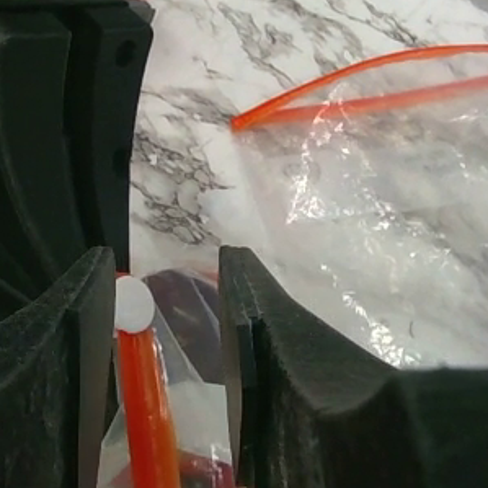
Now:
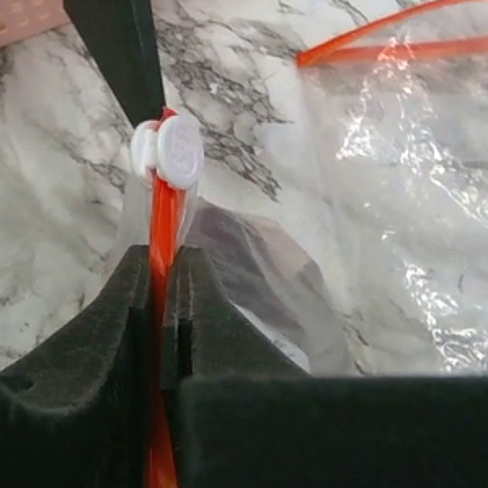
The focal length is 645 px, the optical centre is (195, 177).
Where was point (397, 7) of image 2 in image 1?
[317, 67]
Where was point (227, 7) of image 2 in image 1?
[157, 76]
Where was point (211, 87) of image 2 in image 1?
[150, 158]
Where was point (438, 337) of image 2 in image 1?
hidden
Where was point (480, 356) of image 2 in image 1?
hidden
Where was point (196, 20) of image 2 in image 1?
hidden
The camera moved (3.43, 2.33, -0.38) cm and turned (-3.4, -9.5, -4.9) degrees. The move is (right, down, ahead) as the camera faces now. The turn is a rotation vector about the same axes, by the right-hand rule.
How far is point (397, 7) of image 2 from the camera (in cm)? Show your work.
Same point in image 1: (317, 67)
Lens distortion: small
Corrected for the turn = (317, 67) rotated by (3.4, 9.5, 4.9) degrees = (446, 37)
Shift in x = 446 − 397 = 49 px
Pixels from centre = 446 − 195 = 251 px
Depth = (focal length × move right − pixels from centre × move ahead) / shift = (645 × 3.43 − 251 × (-0.38)) / 49 = (2212.35 − (-95.38)) / 49 = 2307.73 / 49 = 47.1 cm
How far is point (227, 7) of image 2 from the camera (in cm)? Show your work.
Same point in image 1: (157, 76)
Lens distortion: small
Corrected for the turn = (157, 76) rotated by (3.4, 9.5, 4.9) degrees = (275, 37)
Shift in x = 275 − 227 = 48 px
Pixels from centre = 275 − 195 = 80 px
Depth = (focal length × move right − pixels from centre × move ahead) / shift = (645 × 3.43 − 80 × (-0.38)) / 48 = (2212.35 − (-30.4)) / 48 = 2242.75 / 48 = 46.7 cm
